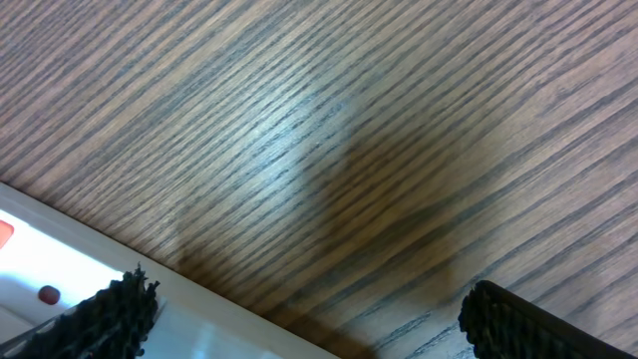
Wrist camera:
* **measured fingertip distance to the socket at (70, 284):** 8 cm
